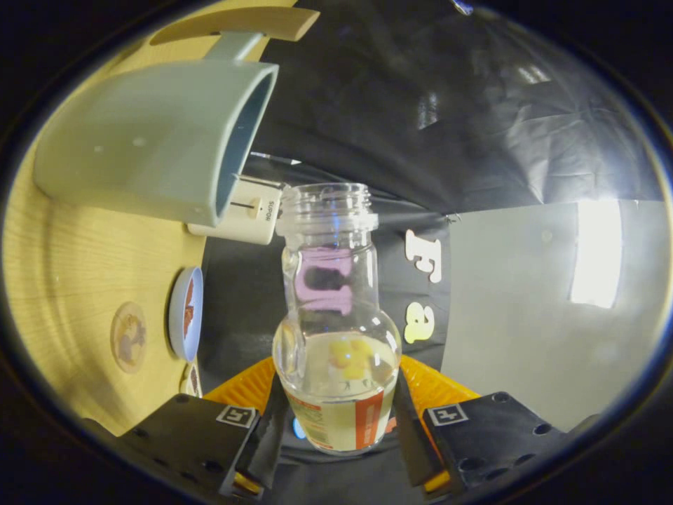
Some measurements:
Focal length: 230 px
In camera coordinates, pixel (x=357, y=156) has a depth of 0.903 meters.
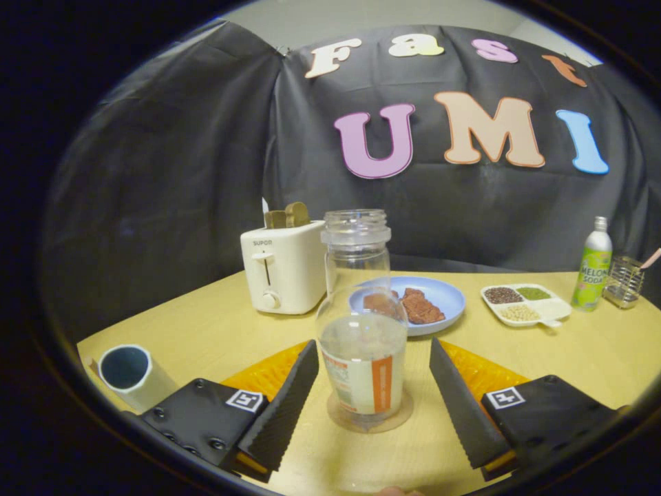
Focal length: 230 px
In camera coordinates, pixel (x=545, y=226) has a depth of 0.450 meters.
